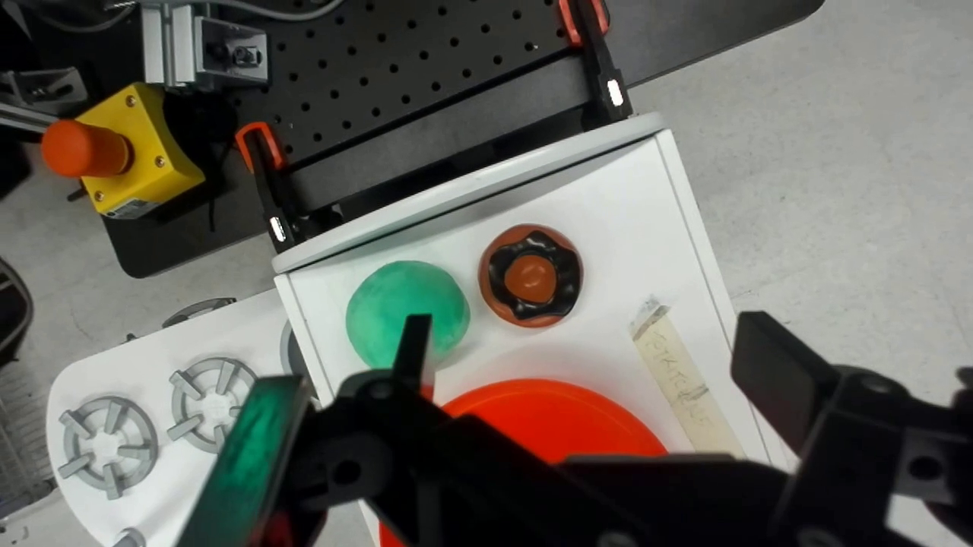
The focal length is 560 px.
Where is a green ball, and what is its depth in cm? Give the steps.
Pixel: (394, 297)
Endpoints: (345, 323), (466, 300)
Size in pixels = sqrt((466 - 345)^2 + (323 - 300)^2) = 123 px
Real size: about 6.6 cm
Distance = focal length * real size / size in pixels = 560 * 6.6 / 123 = 30.0 cm
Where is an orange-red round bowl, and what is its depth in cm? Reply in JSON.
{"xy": [546, 418], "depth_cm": 32.9}
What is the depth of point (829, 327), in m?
1.136
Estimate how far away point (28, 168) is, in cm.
125.2
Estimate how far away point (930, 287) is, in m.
1.110
